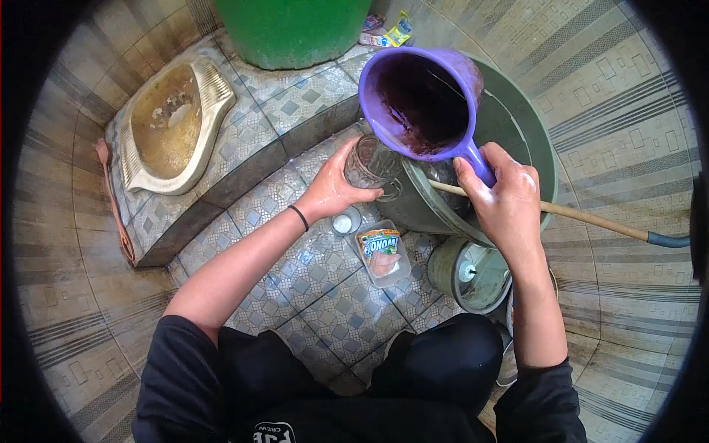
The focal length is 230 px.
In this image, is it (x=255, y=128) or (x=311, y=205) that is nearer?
(x=311, y=205)

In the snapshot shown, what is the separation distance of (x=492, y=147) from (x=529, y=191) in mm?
58

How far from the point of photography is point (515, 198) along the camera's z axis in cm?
17.3

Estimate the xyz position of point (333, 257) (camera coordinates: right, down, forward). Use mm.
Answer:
(-82, 86, 668)

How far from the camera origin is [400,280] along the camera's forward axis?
2.264 ft

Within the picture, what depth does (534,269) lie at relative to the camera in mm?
183

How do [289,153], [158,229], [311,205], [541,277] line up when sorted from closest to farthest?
1. [541,277]
2. [311,205]
3. [158,229]
4. [289,153]

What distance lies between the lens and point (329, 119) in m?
0.566

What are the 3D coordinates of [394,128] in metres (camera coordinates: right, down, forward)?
(0.045, -0.132, 0.280)

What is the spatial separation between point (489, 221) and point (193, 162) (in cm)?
57.3

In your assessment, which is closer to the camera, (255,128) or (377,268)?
(255,128)

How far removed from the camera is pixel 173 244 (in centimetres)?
50.7

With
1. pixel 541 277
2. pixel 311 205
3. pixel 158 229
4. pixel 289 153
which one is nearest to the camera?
pixel 541 277

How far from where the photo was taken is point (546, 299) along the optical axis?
187 mm

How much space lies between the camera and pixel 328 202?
32.1cm

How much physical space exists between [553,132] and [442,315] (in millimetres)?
664

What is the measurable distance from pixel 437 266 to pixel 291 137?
538 mm

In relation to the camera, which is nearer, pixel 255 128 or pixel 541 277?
pixel 541 277

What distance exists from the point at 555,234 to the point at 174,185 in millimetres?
1063

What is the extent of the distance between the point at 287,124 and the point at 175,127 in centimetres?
42.5

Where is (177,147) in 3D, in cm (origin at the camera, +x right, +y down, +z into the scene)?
(-53.5, -23.6, 47.3)

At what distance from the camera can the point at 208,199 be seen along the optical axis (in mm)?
490

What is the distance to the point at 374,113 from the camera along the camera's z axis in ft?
0.872
